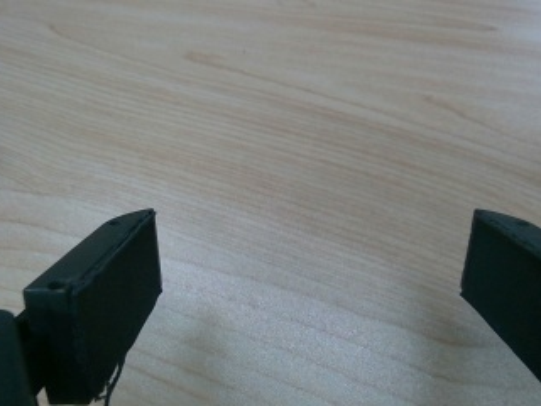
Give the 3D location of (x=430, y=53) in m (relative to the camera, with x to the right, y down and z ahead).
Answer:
(0.075, -0.071, 0.171)

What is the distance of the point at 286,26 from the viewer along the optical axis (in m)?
0.191

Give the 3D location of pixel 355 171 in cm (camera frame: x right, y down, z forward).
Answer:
(3.3, -1.2, 14.0)

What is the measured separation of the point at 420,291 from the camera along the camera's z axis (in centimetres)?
11.4

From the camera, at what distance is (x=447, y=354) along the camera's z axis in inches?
4.10

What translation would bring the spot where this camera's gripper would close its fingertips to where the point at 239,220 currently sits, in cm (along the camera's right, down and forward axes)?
(-2.3, 0.0, 2.1)

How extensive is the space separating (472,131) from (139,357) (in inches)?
5.75

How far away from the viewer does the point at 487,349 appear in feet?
0.340

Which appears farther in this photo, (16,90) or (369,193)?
(16,90)

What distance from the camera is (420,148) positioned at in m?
0.142

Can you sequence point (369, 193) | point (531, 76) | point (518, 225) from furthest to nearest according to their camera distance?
point (531, 76), point (369, 193), point (518, 225)

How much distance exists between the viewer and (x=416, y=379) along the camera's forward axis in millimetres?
102

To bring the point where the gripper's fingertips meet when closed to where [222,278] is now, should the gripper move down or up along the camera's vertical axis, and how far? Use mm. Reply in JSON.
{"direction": "down", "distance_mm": 19}

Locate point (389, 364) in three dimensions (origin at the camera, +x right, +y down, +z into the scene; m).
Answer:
(0.034, 0.046, 0.104)

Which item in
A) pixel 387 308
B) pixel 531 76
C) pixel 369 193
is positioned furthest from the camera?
pixel 531 76

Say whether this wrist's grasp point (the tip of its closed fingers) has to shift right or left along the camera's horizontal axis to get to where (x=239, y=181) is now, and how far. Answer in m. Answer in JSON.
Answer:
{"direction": "left", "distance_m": 0.024}

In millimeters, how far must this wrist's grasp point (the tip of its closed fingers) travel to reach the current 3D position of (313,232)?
17

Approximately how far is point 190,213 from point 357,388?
0.263 ft

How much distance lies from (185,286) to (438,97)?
12.9 cm

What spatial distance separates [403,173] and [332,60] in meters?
0.071

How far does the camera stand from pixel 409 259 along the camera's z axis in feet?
0.392

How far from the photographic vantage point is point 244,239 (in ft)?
0.424

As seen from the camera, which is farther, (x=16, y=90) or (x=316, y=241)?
(x=16, y=90)

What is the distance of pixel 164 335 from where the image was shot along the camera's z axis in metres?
0.115

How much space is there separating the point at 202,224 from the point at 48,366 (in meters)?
0.075

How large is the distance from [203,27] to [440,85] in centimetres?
12.4

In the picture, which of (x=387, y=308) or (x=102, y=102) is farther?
(x=102, y=102)
